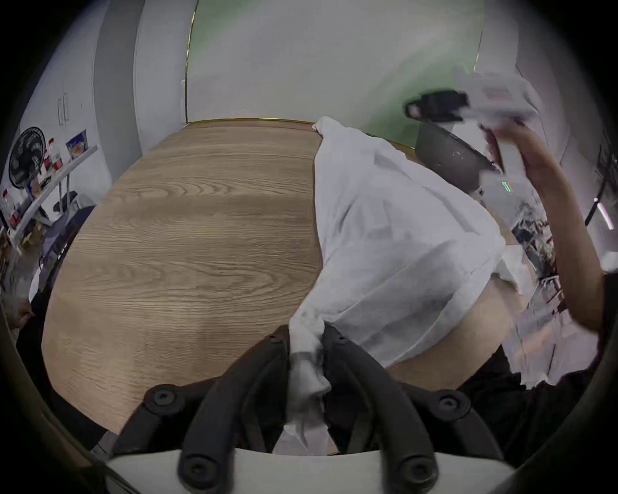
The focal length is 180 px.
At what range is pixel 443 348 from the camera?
0.407 ft

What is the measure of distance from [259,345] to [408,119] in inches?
34.75

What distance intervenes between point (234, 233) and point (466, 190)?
715 millimetres

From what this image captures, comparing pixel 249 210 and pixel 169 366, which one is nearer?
pixel 169 366

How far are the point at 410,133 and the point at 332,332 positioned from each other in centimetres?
87.6

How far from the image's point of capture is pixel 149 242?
5.26 inches

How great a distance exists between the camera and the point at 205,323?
10.6cm

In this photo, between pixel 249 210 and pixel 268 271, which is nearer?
pixel 268 271

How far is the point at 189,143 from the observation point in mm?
295

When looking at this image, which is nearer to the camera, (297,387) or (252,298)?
(297,387)

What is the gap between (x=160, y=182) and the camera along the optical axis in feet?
0.638

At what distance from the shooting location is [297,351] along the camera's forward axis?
90mm

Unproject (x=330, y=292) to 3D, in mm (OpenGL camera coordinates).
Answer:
(16, -33, -131)

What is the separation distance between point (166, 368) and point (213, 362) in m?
0.035

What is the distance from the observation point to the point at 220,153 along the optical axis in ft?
0.889

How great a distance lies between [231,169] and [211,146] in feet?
0.404

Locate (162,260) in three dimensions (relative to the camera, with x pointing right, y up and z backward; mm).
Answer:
(-128, -11, -126)

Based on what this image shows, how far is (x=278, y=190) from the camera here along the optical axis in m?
0.220

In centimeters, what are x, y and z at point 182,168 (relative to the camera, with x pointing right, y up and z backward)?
(-19.8, 12.6, -22.5)

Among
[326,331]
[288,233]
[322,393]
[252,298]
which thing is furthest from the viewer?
[288,233]

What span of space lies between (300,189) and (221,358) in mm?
204

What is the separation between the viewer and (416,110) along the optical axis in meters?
0.211

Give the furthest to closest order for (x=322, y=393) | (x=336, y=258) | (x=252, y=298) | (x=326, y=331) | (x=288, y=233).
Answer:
(x=288, y=233) > (x=336, y=258) > (x=252, y=298) > (x=326, y=331) > (x=322, y=393)
